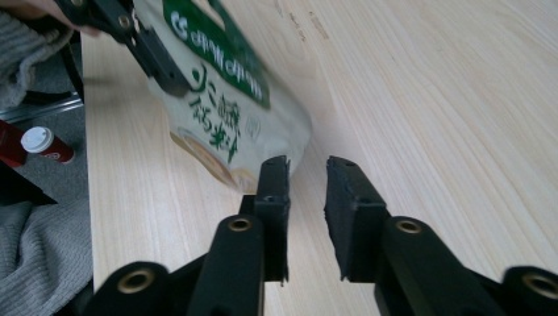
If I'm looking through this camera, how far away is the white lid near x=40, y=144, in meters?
The depth is 0.913 meters.
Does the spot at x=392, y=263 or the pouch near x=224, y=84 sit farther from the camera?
The farther one is the pouch near x=224, y=84.
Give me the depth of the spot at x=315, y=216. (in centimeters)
25.1 centimeters, roughly.
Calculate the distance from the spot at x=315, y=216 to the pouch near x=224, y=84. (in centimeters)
It comes to 14.0 centimeters.
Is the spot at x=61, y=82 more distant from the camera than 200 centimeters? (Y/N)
N
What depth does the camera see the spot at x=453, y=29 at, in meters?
0.328 meters or so.
